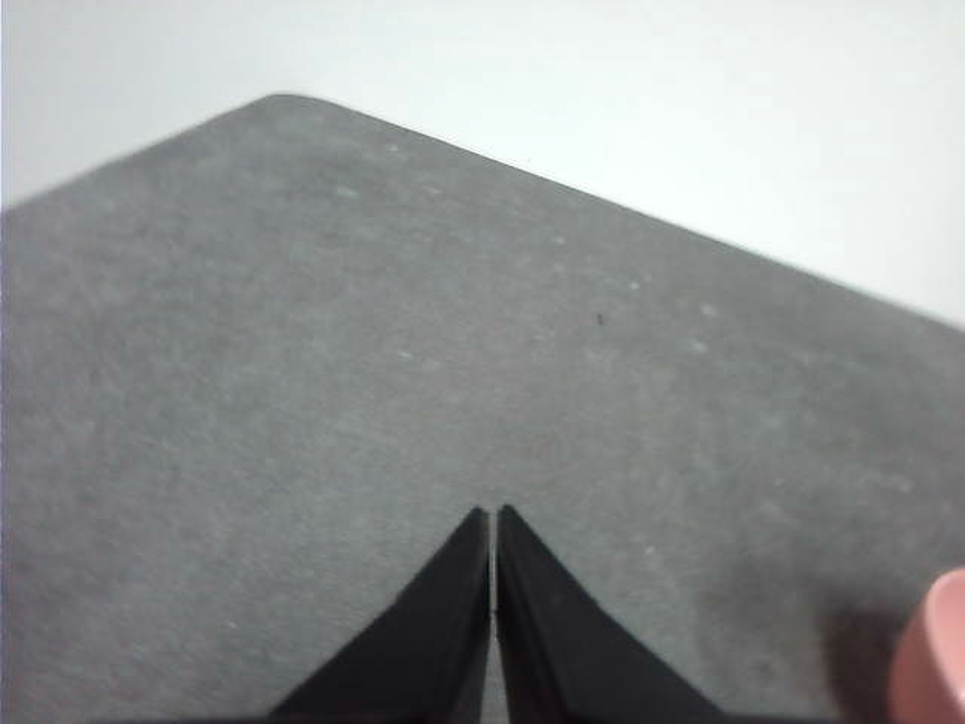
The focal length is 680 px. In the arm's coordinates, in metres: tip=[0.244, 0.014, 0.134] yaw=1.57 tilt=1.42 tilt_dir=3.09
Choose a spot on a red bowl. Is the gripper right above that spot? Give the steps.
Red bowl: pixel (934, 656)
Spot straight below the gripper: below the image
Offset right in the image ≈ 0.178 m
Offset up in the image ≈ 0.061 m
Image right, in the arm's axes = (cos(yaw), sin(yaw)) = (cos(1.57), sin(1.57)) = (0.001, 1.000)
Image up, in the arm's axes = (-sin(yaw), cos(yaw)) = (-1.000, 0.001)
Move = offset right * image right + offset up * image up = 0.178 * (0.001, 1.000) + 0.061 * (-1.000, 0.001) = (-0.061, 0.178) m
New position = tip + move = (0.244, 0.014) + (-0.061, 0.178) = (0.183, 0.192) m
Length of the move = sqrt((-0.061)^2 + 0.178^2) = 0.188 m
Lined up (within 0.02 m)? 0.188 >= 0.02, so no
